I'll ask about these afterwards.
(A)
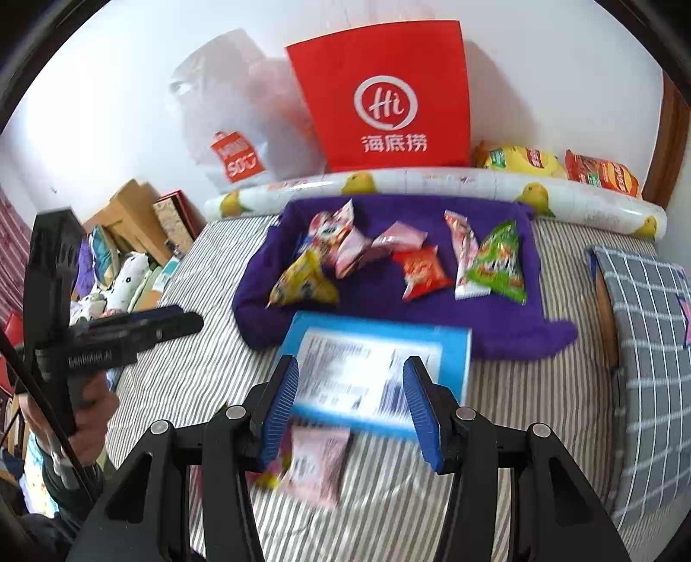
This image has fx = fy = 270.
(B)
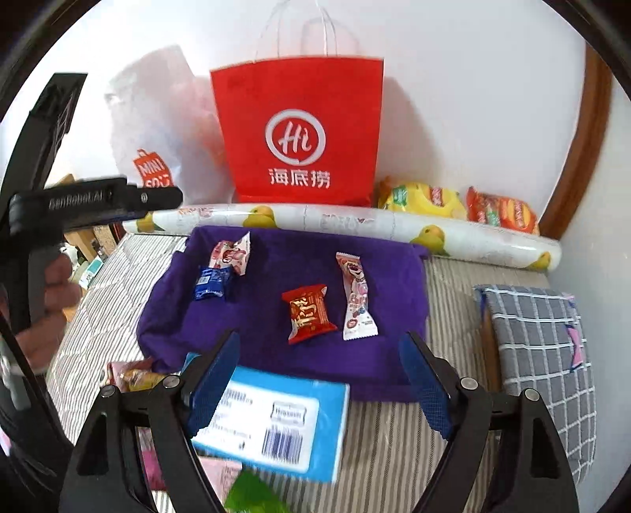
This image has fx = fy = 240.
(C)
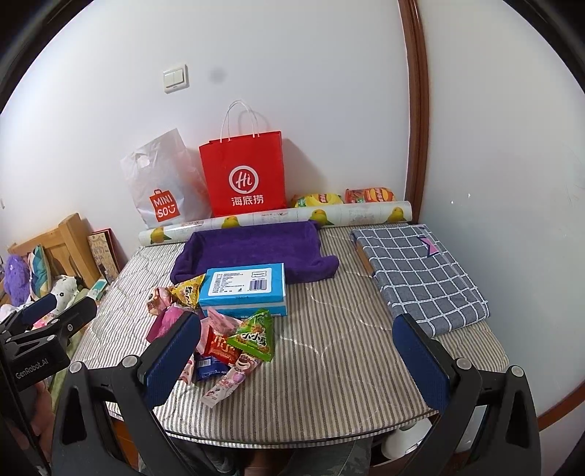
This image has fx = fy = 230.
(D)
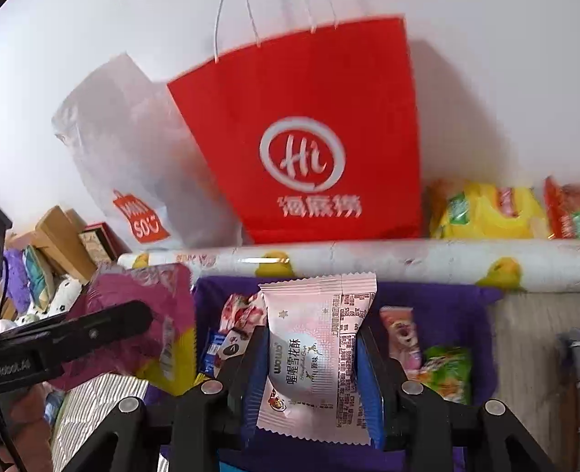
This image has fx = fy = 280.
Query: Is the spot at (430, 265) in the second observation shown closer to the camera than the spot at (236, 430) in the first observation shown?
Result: no
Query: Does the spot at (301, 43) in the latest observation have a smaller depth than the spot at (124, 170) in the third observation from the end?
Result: yes
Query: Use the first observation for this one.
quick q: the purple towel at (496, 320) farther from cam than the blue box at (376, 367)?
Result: yes
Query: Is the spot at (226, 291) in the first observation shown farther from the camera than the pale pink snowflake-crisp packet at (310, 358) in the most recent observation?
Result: yes
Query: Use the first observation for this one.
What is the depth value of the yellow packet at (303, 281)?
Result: 28.2 centimetres
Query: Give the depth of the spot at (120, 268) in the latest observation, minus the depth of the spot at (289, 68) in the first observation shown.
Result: -15.7 centimetres
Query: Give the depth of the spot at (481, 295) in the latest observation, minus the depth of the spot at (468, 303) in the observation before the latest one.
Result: -12.1 centimetres
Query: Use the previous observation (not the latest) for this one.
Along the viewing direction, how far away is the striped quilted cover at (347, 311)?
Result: 40.0 centimetres
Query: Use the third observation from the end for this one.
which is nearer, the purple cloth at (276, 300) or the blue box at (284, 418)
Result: the blue box
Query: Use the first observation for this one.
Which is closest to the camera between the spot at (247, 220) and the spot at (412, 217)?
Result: the spot at (412, 217)
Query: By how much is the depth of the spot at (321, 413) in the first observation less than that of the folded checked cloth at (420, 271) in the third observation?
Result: 25.3 centimetres
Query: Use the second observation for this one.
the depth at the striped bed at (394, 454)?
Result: 18.5 centimetres
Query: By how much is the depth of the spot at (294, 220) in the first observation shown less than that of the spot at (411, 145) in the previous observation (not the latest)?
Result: 29.4 centimetres
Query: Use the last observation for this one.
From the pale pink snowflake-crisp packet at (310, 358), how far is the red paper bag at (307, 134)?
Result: 19.9 centimetres
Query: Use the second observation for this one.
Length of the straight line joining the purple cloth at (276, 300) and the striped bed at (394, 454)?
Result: 23.2 centimetres
